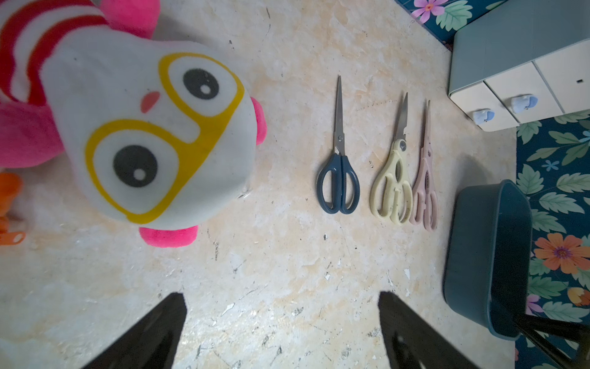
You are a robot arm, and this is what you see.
<question>What's the distance between pixel x=173, y=178 and pixel x=142, y=125 in millimetres?</question>
<answer>~29 millimetres</answer>
<question>Is pixel x=173, y=178 further away from the camera than pixel x=269, y=278? Yes or no?</question>
<answer>No</answer>
<question>Taking pixel x=142, y=125 as the closer one, how much farther is pixel x=247, y=146 in millimetres?</question>
<answer>~36 millimetres</answer>
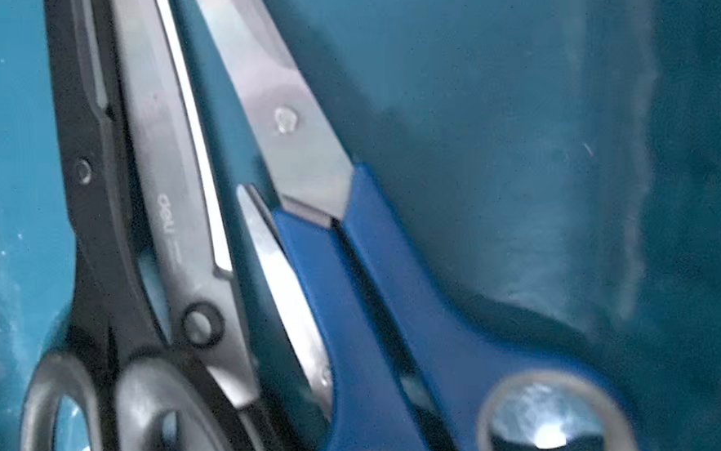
<question>What's the distance between pixel x=191, y=293 and pixel x=157, y=336 in millimetres?</question>
<answer>~11 millimetres</answer>
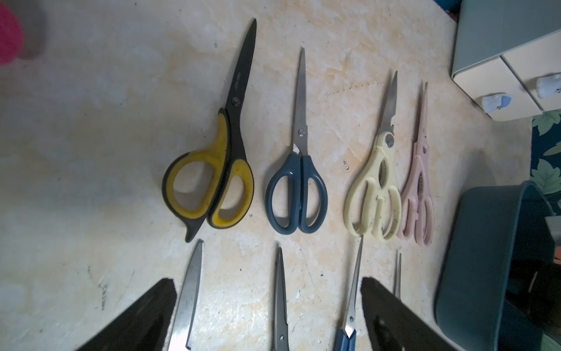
<question>What's the distance between pixel x=167, y=188 and pixel x=406, y=195 in millimetres?</question>
<answer>~270 millimetres</answer>
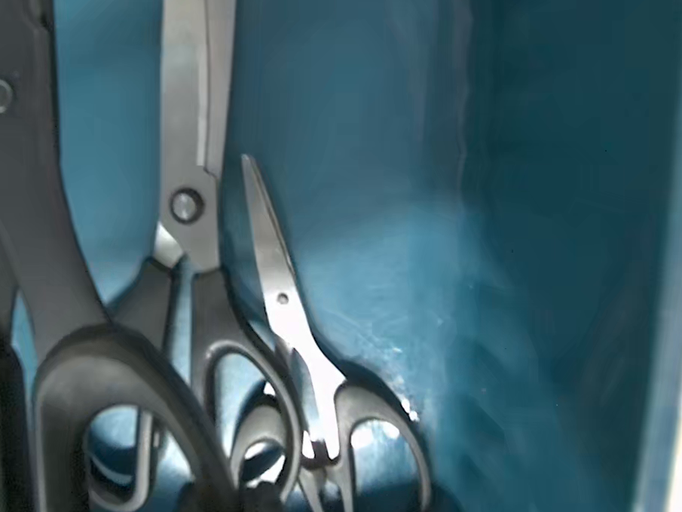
<question>What's the distance between pixel x=8, y=406 and pixel x=139, y=497 in millimetres?</question>
<answer>~90 millimetres</answer>
